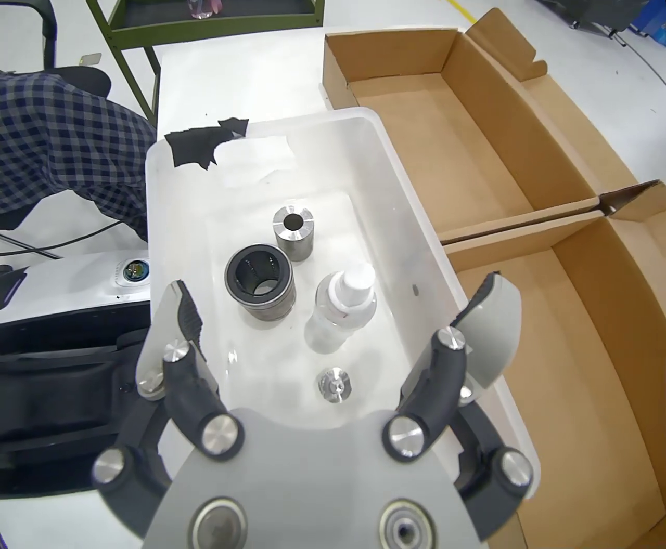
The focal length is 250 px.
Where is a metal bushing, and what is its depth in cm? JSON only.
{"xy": [257, 273], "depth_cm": 22.1}
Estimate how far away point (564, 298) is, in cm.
25.9
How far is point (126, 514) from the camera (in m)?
0.051
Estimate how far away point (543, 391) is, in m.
0.223
